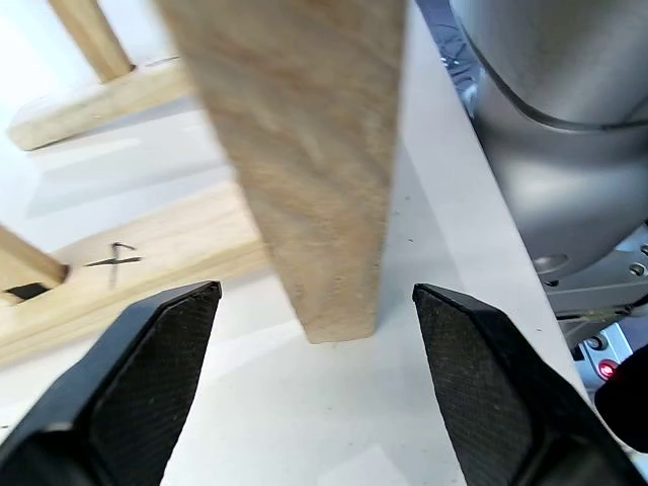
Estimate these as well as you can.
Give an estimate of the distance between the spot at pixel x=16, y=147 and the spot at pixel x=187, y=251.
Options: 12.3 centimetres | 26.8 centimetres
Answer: 26.8 centimetres
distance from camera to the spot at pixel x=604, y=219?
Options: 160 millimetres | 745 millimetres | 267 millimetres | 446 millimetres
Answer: 160 millimetres
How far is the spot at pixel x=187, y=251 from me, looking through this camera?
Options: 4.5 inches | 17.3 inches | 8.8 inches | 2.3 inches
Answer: 4.5 inches
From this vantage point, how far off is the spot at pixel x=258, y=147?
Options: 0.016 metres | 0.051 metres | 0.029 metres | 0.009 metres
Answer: 0.051 metres
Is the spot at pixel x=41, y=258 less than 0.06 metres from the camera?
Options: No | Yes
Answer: No
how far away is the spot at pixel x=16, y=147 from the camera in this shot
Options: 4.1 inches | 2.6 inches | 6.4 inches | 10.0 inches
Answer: 10.0 inches
